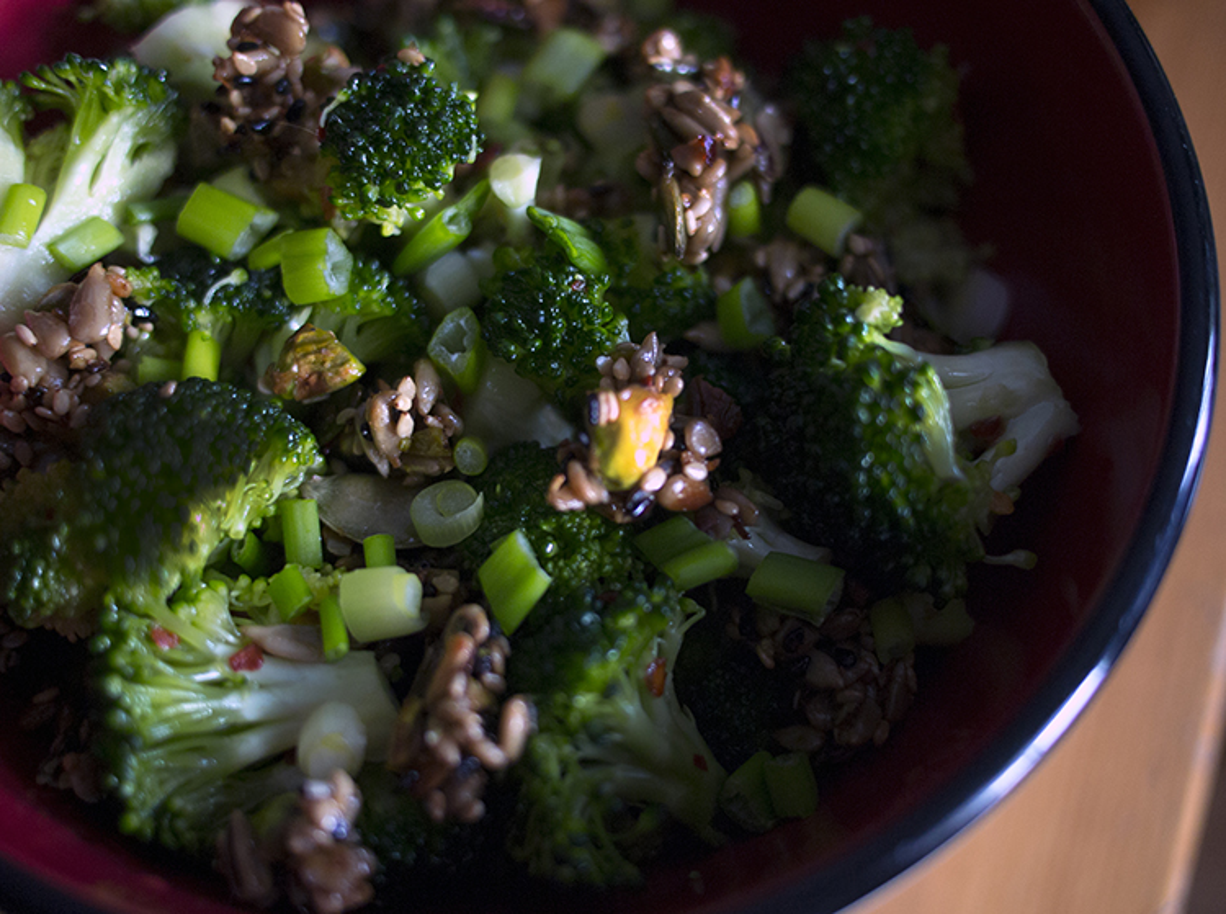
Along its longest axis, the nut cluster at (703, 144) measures 4 cm.
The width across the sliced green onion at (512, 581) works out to 1 cm.
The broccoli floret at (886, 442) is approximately 5 cm in width.
